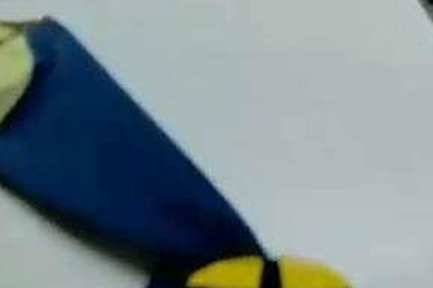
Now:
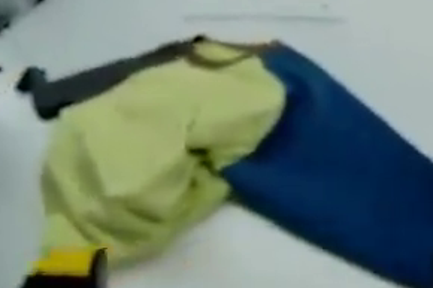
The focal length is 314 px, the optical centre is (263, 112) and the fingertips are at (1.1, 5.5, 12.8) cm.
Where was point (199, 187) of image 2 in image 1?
out of view
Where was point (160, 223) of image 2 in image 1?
out of view
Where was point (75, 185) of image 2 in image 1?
out of view
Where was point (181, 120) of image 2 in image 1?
out of view
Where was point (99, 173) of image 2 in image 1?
out of view
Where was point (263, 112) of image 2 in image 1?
[6, 89]
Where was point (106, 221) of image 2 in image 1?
out of view
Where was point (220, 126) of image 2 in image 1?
out of view
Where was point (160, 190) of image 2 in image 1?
out of view
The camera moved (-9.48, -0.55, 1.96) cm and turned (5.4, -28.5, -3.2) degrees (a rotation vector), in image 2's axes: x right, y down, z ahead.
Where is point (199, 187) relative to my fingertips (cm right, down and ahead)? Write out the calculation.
Same point in image 1: out of view, so can't triangulate
Depth ≈ 23.2 cm
Right of the camera ≈ -4.9 cm
Down from the camera ≈ 5.8 cm
From the fingertips = (right, down, depth) - fingertips = (-4.9, 5.8, 23.2) - (1.1, 5.5, 12.8) = (-6.0, 0.3, 10.4) cm
Between the fingers? no
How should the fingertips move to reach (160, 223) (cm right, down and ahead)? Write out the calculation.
Same point in image 1: out of view, so can't triangulate
Depth ≈ 20.3 cm
Right of the camera ≈ -7.2 cm
Down from the camera ≈ 7.8 cm
From the fingertips = (right, down, depth) - fingertips = (-7.2, 7.8, 20.3) - (1.1, 5.5, 12.8) = (-8.3, 2.3, 7.5) cm
Between the fingers? no
